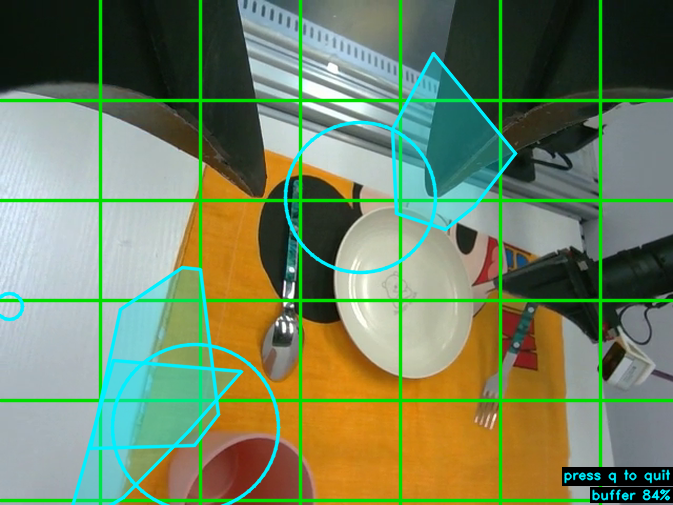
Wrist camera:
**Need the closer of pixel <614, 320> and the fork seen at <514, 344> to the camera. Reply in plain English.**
Pixel <614, 320> sits closer.

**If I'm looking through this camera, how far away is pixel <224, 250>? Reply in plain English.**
Roughly 40 centimetres.

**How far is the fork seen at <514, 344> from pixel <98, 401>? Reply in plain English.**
48 centimetres or so.

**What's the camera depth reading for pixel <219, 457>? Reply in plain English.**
Looks like 36 centimetres.

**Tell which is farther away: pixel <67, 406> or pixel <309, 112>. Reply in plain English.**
I'd go with pixel <309, 112>.

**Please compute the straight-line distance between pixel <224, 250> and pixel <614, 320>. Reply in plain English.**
My estimate is 41 centimetres.

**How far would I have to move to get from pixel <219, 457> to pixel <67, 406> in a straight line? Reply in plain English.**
That's roughly 13 centimetres.

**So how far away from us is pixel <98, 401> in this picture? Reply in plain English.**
32 centimetres from the camera.

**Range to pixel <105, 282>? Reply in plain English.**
The camera is 35 centimetres from pixel <105, 282>.

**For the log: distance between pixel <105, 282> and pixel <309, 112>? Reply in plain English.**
About 30 centimetres.

